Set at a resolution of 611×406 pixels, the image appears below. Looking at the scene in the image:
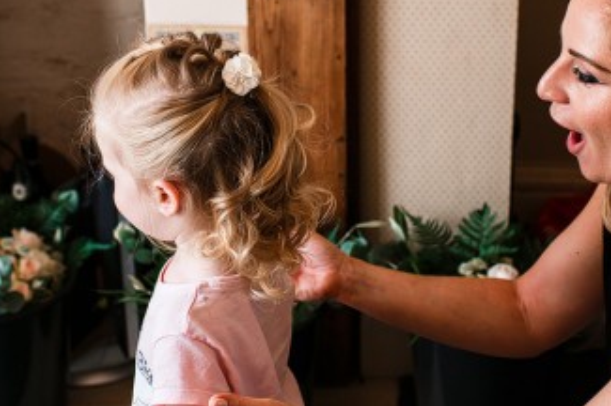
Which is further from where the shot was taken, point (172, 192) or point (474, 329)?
point (474, 329)

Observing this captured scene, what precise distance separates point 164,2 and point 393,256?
62cm

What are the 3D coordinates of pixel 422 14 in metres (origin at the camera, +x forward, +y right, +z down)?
(2.46, 0.20, -0.33)

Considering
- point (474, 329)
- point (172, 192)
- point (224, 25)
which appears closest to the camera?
point (172, 192)

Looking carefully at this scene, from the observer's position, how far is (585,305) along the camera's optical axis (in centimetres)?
188

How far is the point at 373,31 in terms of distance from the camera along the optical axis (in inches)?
97.7

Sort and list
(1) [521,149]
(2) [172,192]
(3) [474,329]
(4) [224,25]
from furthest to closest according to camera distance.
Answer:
(1) [521,149] → (4) [224,25] → (3) [474,329] → (2) [172,192]

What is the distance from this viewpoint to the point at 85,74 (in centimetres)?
301

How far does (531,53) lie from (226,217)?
153 centimetres

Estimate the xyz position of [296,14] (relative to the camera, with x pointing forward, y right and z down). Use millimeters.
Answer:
(2424, -16, -325)

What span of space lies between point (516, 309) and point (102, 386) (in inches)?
46.2

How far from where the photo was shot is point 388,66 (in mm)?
2508

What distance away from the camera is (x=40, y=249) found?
258 cm

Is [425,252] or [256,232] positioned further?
[425,252]

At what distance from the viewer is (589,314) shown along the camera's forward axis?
1891 millimetres

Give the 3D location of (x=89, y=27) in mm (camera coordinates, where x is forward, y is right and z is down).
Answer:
(2963, -452, -368)

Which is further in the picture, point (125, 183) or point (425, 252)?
point (425, 252)

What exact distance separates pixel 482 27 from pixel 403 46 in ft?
0.47

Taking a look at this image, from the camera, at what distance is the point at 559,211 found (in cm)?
279

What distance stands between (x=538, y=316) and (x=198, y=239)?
1.72ft

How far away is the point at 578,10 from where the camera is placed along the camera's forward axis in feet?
5.02

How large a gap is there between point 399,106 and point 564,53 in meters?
0.99

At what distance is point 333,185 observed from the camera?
2590 millimetres
